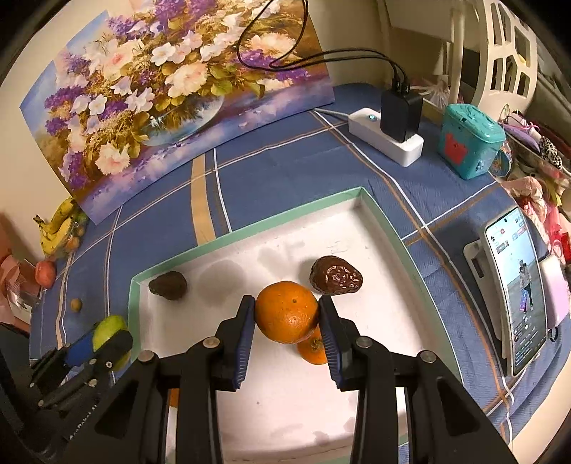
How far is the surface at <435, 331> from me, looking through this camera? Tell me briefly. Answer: It's about 13.9 centimetres away.
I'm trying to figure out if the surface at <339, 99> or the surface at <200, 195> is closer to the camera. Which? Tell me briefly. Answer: The closer one is the surface at <200, 195>.
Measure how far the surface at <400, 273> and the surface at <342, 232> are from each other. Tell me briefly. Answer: About 7.3 centimetres.
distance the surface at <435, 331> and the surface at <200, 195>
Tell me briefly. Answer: Straight line: 32.4 centimetres.
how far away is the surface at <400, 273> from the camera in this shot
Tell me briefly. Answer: Close to 18.2 centimetres.
